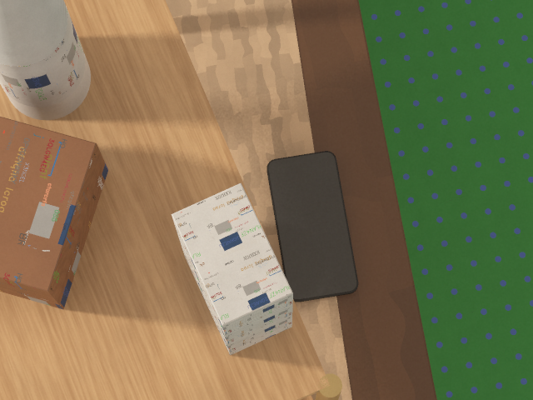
The straight-line distance between the box located at (235, 268) and the phone located at (312, 226) is 0.51m.
In the comparison between the box located at (235, 268) and the phone located at (312, 226), the closer to the camera is the box.
Taking the surface at (224, 0) as the reference, the surface at (484, 267) is farther away by 0.63m.
Measured from the camera, the surface at (214, 243) is 1.16m away.
Measured from the camera, the surface at (147, 354) is 1.31m away.
The z-distance from the camera to the surface at (318, 255) is 1.65m.
